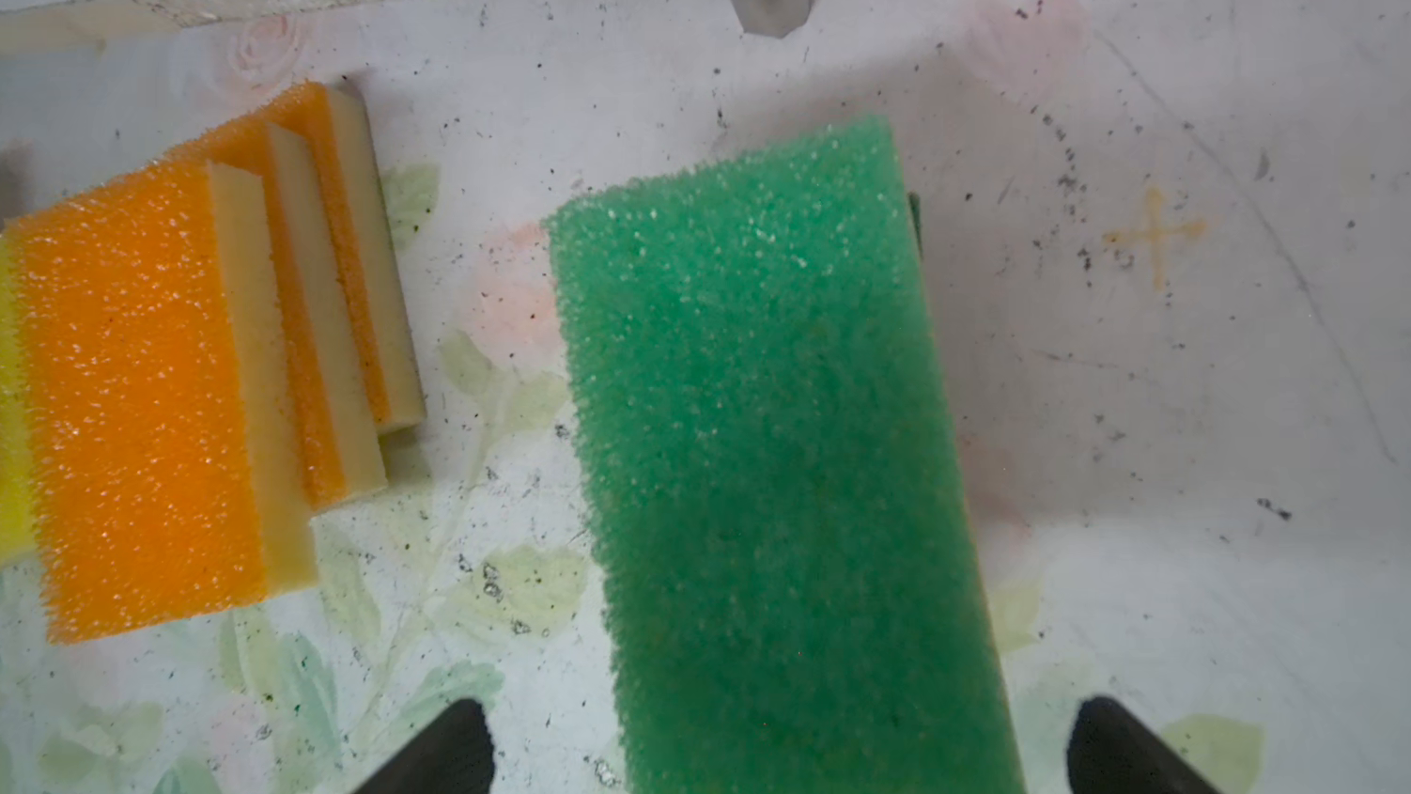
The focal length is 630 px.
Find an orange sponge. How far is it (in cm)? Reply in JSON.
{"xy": [162, 436], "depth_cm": 16.7}
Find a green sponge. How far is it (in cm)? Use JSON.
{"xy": [814, 718], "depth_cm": 12.1}
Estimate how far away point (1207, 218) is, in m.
0.174
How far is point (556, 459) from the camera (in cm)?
21.2
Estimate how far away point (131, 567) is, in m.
0.168
